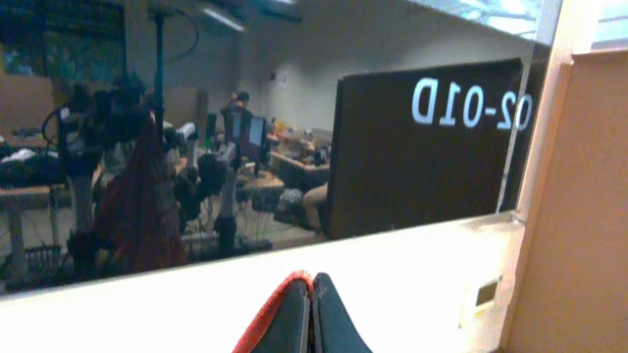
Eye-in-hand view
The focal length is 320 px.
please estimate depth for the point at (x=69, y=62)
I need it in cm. It's 35.3 cm away.
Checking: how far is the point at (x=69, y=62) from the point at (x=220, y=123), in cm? Around 17.9 cm, point to point.
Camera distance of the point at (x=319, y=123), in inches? Depth: 20.6 in.
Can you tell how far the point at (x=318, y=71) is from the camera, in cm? Somewhere near 50.3 cm.
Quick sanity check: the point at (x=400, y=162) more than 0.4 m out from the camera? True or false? True.
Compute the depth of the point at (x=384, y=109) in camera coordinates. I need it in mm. 583 mm, roughly.
